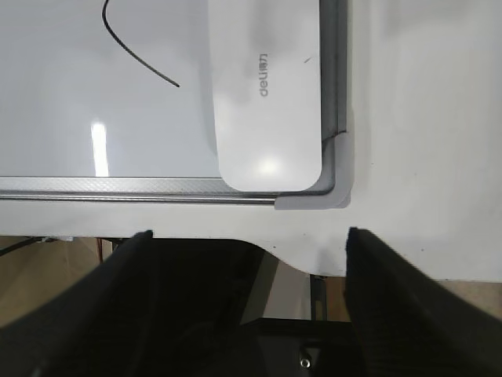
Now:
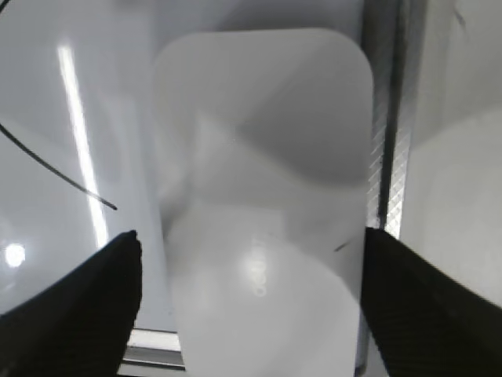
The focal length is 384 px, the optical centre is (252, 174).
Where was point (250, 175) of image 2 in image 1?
[259, 21]
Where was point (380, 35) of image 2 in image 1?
out of view
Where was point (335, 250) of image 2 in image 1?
[304, 62]
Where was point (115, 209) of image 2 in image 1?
[178, 86]
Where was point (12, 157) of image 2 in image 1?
[118, 54]
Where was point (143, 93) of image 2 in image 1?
[200, 8]
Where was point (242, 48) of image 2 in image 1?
out of view
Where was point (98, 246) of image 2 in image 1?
[162, 113]
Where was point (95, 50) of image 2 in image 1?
out of view
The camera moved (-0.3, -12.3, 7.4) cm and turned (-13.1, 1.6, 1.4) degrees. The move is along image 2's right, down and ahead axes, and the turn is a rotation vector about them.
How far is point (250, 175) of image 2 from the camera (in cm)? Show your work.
Match in image 1: (259, 21)
Lens distortion: small
Corrected for the turn = (259, 21) rotated by (13.1, -1.6, -1.4) degrees = (243, -93)
Parallax in y = -93 − 175 = -268 px
Pixels from centre = -93 − 174 = -267 px
Depth = (focal length × move down − pixels from centre × move ahead) / parallax = (384 × (-12.3) − (-267) × 7.4) / (-268) = (-4723.2 − (-1975.8)) / (-268) = -2747.4 / (-268) = 10.3 cm
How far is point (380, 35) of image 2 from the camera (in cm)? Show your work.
Match in image 1: out of view, so can't triangulate
Estimated depth ≈ 11.6 cm
